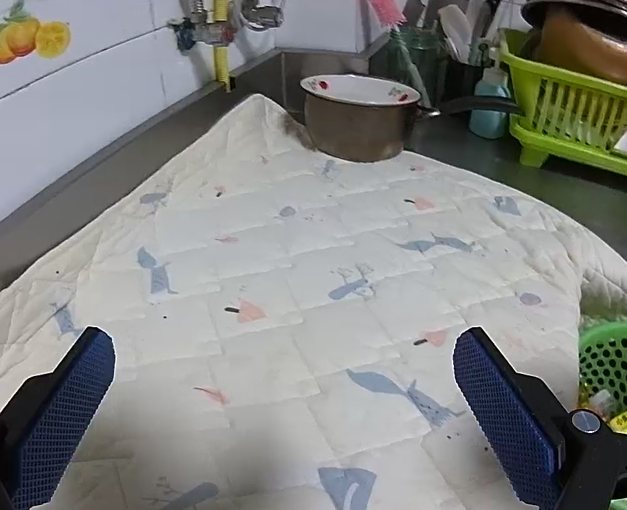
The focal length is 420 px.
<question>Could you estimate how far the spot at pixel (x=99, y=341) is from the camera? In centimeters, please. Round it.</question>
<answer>10 centimeters</answer>
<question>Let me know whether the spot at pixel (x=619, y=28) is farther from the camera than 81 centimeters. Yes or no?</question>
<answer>no</answer>
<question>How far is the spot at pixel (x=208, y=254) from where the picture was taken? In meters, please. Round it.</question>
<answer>0.47 meters</answer>
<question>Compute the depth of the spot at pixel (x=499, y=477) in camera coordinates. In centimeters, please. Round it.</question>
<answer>27 centimeters</answer>
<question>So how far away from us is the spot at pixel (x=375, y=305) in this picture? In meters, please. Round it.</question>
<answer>0.41 meters</answer>
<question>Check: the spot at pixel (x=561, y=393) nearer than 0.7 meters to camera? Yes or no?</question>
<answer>yes</answer>
